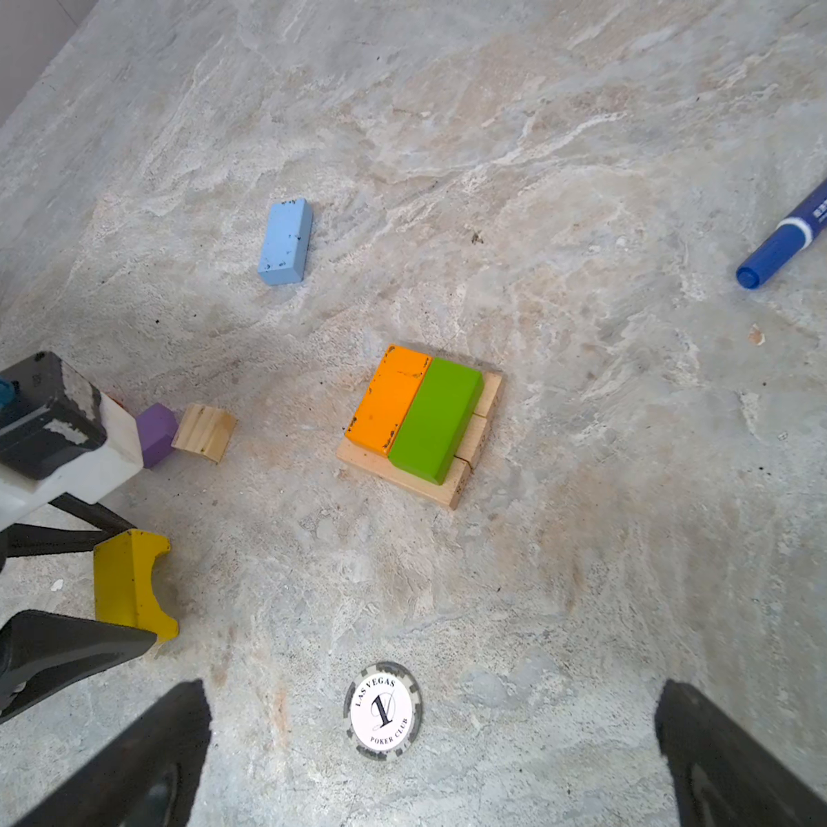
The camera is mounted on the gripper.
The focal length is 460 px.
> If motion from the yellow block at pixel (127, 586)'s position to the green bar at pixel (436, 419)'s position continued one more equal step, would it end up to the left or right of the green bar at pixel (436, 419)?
Right
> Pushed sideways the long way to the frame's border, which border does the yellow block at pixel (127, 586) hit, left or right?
Right
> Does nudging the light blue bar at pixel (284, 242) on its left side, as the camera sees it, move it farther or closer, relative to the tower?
Closer
